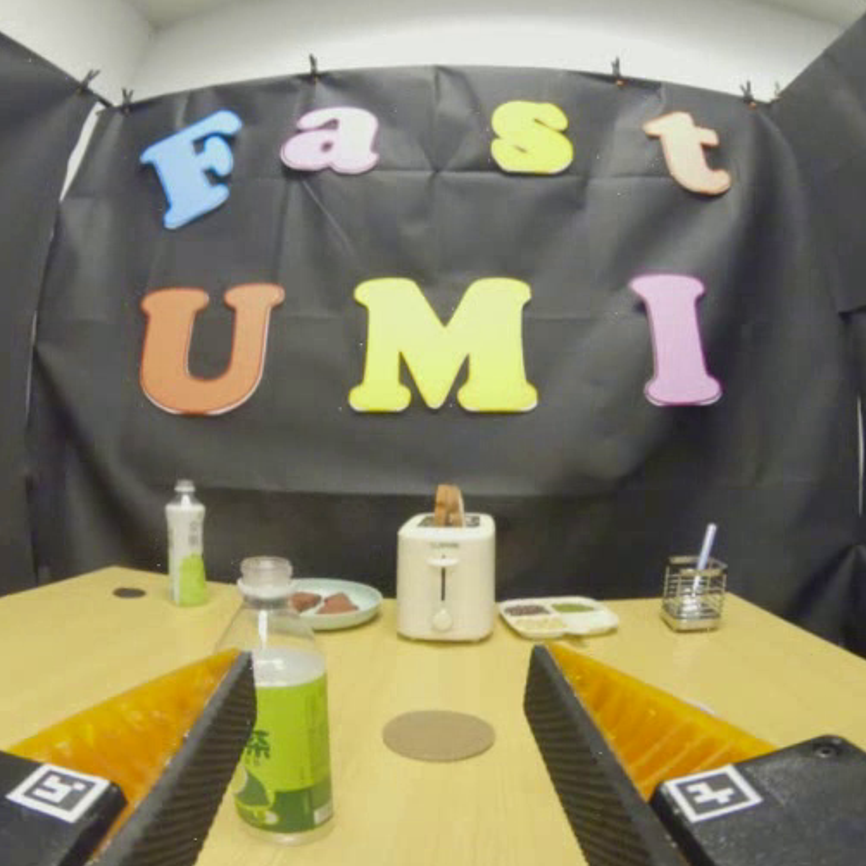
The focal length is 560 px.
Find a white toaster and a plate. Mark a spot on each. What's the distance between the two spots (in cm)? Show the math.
White toaster: pixel (442, 587), depth ≈ 66.0 cm
Plate: pixel (357, 590), depth ≈ 85.0 cm
Difference across the image ≈ 13.3 cm
Depth difference = 85.0 − 66.0 = 19.0 cm
Straight-line distance = √(difference across the image² + depth difference²) = √(13.3² + 19.0²) = 23.2 cm
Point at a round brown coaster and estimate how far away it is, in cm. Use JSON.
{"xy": [433, 734], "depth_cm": 40.5}
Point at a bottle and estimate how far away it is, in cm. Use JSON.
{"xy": [280, 785], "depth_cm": 23.8}
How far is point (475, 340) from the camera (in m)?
1.012
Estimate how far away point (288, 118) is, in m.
1.162
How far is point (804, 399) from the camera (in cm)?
88.8
